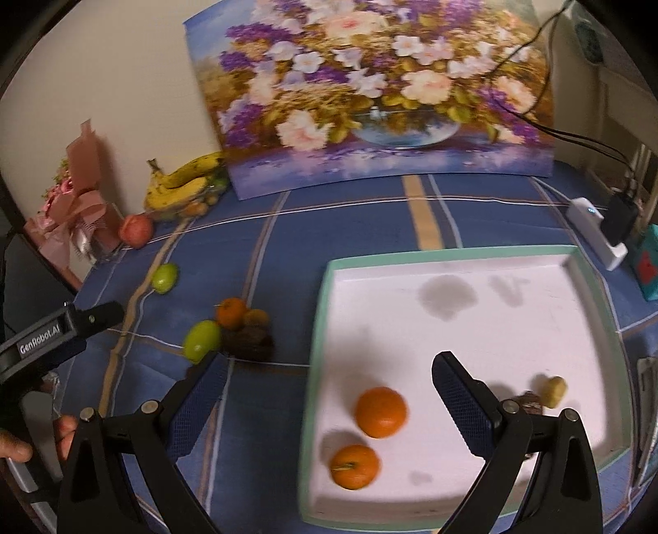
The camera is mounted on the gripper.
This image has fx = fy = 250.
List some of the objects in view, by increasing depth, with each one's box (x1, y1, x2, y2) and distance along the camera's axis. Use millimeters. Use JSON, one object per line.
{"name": "orange fruit", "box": [329, 444, 380, 490], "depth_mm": 131}
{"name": "orange fruit", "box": [355, 387, 407, 438], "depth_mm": 148}
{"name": "white tray", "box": [299, 246, 633, 531], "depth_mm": 187}
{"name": "green fruit", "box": [183, 320, 221, 364], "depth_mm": 226}
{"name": "orange fruit", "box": [244, 309, 269, 328], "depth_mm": 238}
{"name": "orange fruit", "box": [215, 297, 248, 330], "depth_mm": 242}
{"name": "green fruit", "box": [151, 263, 178, 294], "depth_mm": 313}
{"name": "yellow banana", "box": [158, 152, 223, 189], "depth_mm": 392}
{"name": "red apple", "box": [119, 214, 154, 249], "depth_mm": 419}
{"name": "yellow banana", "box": [144, 177, 208, 210], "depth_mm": 419}
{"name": "green fruit", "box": [212, 177, 230, 193], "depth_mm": 449}

